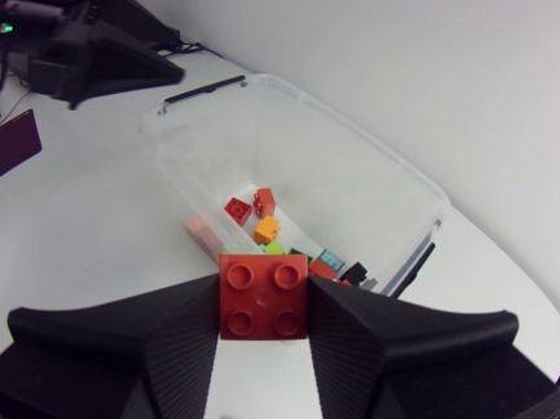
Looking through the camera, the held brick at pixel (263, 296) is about 10.2cm away.
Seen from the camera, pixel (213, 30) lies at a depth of 76.1cm.
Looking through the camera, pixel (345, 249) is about 37.4cm away.
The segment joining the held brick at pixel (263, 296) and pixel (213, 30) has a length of 90.1cm.
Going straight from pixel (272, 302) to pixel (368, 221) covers 25.1cm.
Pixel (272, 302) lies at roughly 10.1cm from the camera.
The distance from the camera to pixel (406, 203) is 28.3cm.
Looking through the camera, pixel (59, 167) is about 43.3cm away.
